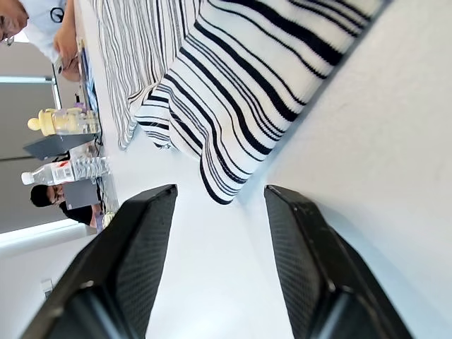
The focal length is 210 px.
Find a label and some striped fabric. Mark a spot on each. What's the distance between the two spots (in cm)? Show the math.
Label: at (61, 169), depth ≈ 66.3 cm
Striped fabric: at (253, 60), depth ≈ 8.8 cm
Difference across the image ≈ 52.4 cm
Depth difference = 66.3 − 8.8 = 57.5 cm
Total distance = √(difference across the image² + depth difference²) = √(52.4² + 57.5²) = 77.8 cm
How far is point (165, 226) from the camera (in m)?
0.087
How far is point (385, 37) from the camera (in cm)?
6.7
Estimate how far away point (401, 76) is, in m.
0.066
